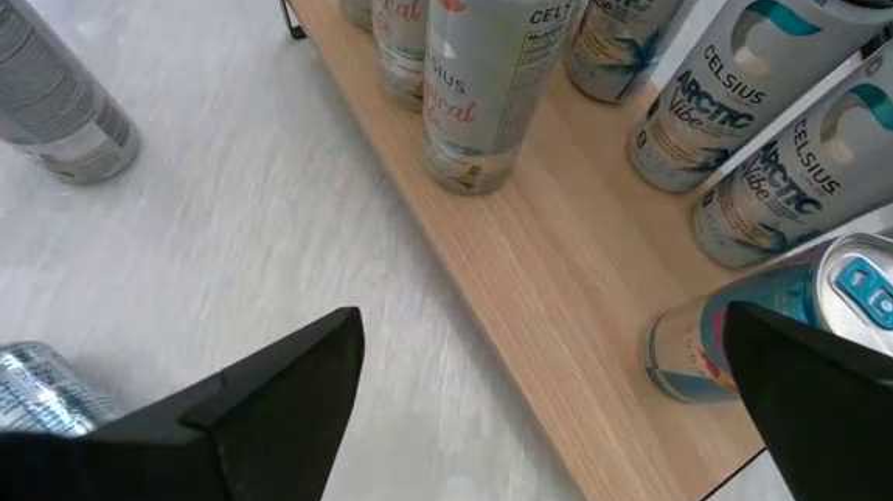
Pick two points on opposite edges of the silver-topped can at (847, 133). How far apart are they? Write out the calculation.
Actual size ~ 5.3 cm
Opposite edges: (828, 94), (882, 204)
Size in pixels = sqrt((882 - 828)**2 + (204 - 94)**2) = 123 px
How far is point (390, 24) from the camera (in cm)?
25.0
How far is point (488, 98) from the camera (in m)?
0.216
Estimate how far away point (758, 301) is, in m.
0.196
